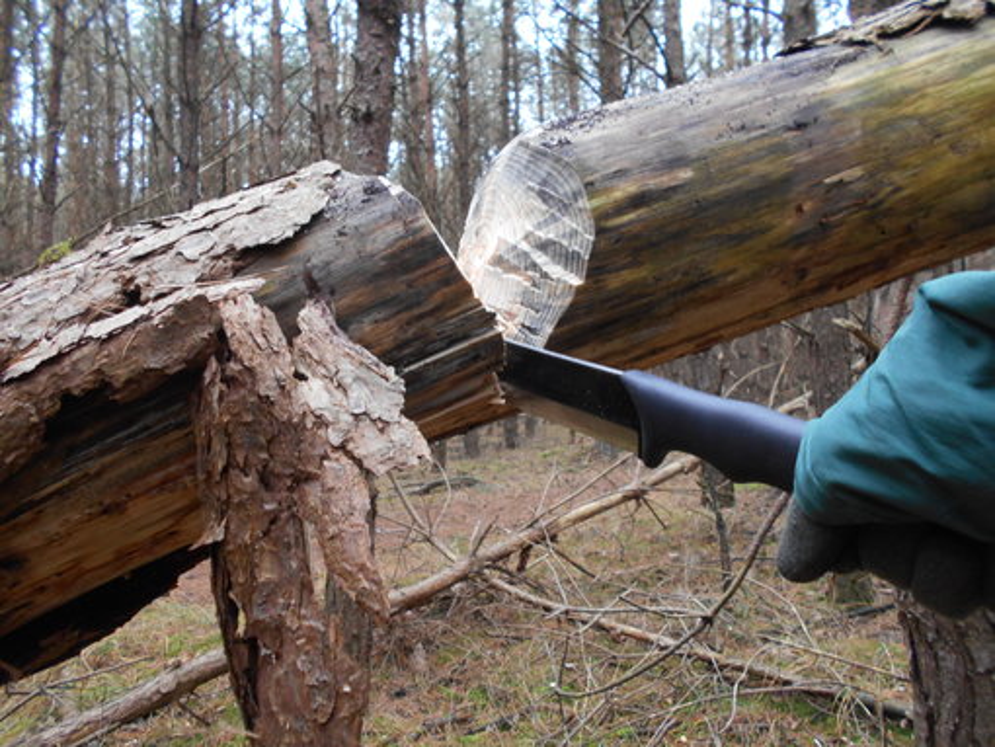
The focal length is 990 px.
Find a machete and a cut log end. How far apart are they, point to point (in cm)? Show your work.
Machete: at (654, 416), depth ≈ 66.7 cm
Cut log end: at (527, 240), depth ≈ 78.5 cm
Offset in the image plane ≈ 15.7 cm
Depth offset = 78.5 - 66.7 = 11.8 cm
Distance = sqrt(offset in the image plane^2 + depth offset^2) = sqrt(15.7^2 + 11.8^2) = 19.6 cm
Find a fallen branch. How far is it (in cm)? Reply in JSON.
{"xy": [709, 656], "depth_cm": 145.3}
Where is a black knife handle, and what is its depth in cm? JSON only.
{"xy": [715, 430], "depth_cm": 63.8}
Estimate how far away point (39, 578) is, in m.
0.740
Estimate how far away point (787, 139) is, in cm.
78.0
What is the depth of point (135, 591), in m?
0.813
